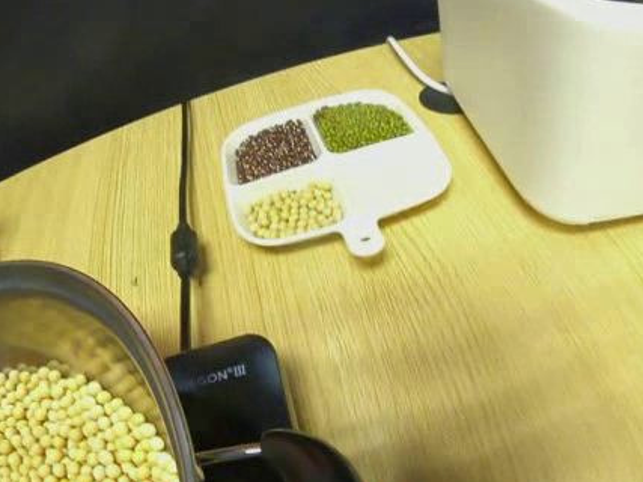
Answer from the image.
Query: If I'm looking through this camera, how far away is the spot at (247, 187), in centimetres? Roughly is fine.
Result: About 36cm.
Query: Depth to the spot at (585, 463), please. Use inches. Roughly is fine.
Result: About 7in.
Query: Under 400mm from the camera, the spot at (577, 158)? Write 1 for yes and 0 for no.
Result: 1
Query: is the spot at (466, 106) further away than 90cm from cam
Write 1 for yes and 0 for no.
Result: 0
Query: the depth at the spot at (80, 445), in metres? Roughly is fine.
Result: About 0.17m.
